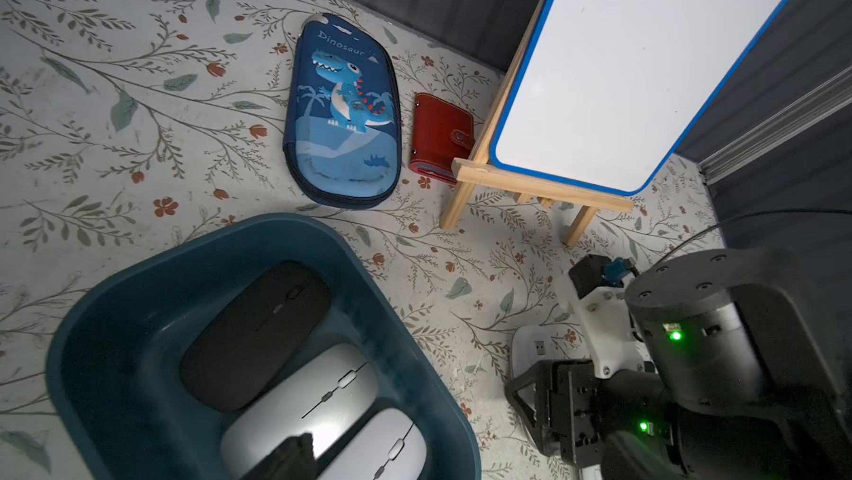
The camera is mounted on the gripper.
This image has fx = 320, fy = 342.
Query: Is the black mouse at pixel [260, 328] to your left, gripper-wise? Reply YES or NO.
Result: YES
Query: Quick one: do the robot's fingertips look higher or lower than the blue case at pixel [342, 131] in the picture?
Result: In the picture, the robot's fingertips appear lower than the blue case at pixel [342, 131].
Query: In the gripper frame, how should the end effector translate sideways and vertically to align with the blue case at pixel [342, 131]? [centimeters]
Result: The alignment correction needed for the blue case at pixel [342, 131] in the end effector's frame is 10.9 cm to the left and 6.1 cm up.
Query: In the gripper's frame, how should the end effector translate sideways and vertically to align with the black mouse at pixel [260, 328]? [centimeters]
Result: Go 13.9 cm to the left and 5.0 cm down.
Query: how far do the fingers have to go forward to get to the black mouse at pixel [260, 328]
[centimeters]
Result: 12.4 cm or so.
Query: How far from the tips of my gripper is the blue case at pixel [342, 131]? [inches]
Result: It measures 11.8 in.
